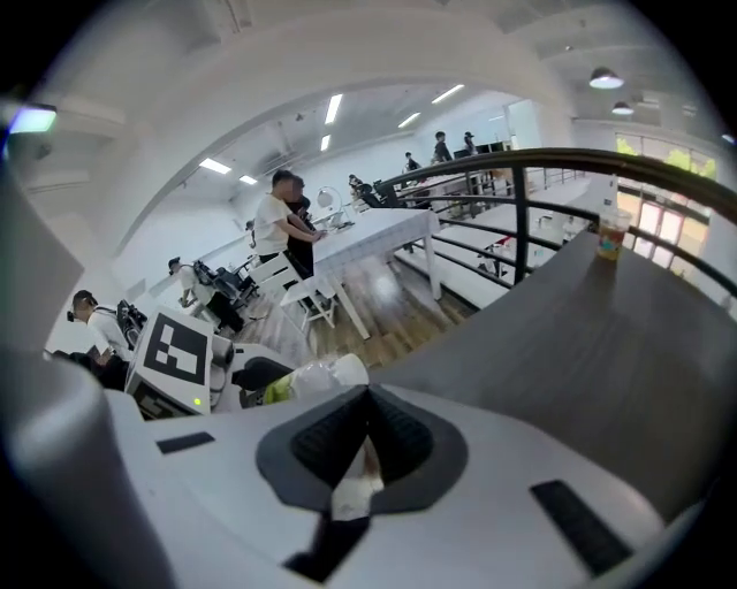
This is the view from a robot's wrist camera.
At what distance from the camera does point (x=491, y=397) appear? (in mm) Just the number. 188
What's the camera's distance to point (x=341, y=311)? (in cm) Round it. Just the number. 189
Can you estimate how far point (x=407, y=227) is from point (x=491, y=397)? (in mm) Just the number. 1045
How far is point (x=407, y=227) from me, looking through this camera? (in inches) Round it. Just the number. 41
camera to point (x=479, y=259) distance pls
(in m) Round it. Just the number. 1.55
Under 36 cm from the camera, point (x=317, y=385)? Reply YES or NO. YES
